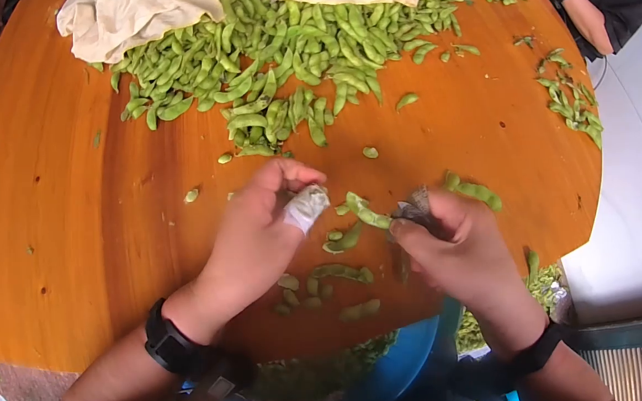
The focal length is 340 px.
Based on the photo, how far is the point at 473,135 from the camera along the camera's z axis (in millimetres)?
381

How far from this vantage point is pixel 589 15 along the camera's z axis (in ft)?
1.699

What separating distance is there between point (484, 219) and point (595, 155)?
33.2cm

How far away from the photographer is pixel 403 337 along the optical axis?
1.593 feet

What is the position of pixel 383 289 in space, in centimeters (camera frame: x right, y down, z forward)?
(5.8, 8.6, 31.4)

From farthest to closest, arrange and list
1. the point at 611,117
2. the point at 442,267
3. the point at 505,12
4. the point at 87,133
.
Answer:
the point at 611,117, the point at 505,12, the point at 87,133, the point at 442,267

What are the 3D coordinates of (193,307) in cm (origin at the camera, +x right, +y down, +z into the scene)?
(-9.5, 8.1, 23.2)

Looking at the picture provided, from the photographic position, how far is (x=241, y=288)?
0.773 feet

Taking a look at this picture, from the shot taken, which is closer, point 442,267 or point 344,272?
point 442,267

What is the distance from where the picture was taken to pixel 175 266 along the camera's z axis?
0.311m

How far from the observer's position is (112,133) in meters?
0.348

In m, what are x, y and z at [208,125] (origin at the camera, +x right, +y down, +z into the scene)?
(-0.128, -0.081, 0.362)

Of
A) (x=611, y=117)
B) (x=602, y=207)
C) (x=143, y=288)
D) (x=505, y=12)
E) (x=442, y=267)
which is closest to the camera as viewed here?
(x=442, y=267)

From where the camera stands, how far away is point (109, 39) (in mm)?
326

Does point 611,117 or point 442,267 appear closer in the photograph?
point 442,267

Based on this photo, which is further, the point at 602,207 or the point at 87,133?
the point at 602,207

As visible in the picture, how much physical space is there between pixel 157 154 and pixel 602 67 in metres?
1.194

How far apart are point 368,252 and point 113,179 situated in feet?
0.944

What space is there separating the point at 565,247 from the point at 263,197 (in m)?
0.362

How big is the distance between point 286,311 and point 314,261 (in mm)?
56

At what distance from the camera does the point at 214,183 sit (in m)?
0.340

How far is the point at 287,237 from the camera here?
0.245 m

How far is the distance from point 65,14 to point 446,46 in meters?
0.629
